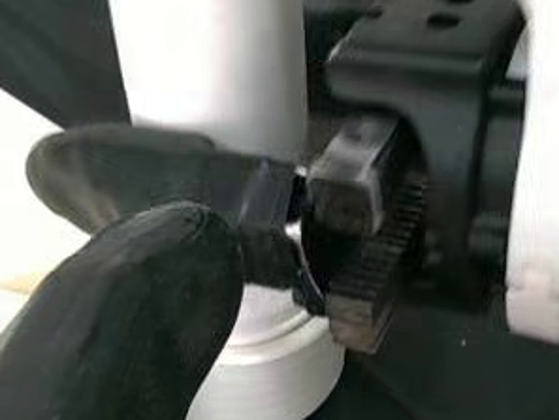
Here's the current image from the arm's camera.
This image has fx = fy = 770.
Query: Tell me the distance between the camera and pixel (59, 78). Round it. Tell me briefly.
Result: Depth: 13 in.
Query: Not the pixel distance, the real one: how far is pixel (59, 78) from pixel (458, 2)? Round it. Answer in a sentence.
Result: The distance is about 9 in.
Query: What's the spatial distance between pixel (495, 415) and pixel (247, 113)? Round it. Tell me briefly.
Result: Around 5 in, point to point.
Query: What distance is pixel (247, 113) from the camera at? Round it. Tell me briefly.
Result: Looks like 6 in.
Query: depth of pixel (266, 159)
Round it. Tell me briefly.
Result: 6 in or so.
